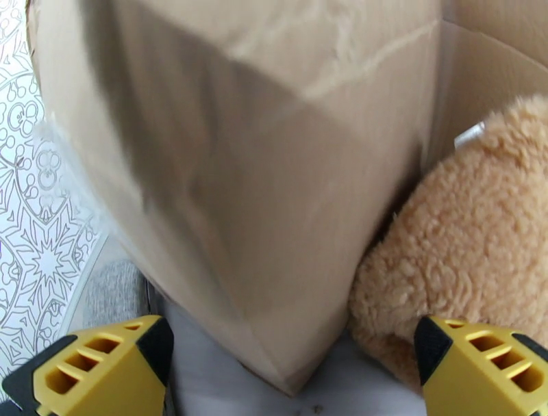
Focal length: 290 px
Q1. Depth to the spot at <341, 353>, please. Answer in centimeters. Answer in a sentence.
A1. The estimated depth of the spot at <341, 353> from the camera is 16.2cm.

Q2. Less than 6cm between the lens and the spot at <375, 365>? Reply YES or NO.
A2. NO.

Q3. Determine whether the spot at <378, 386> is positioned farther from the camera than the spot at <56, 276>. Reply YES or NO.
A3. NO.

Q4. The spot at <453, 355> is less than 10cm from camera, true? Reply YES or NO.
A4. YES.

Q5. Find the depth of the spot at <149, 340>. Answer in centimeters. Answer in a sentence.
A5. The distance between the lens and the spot at <149, 340> is 7.5cm.

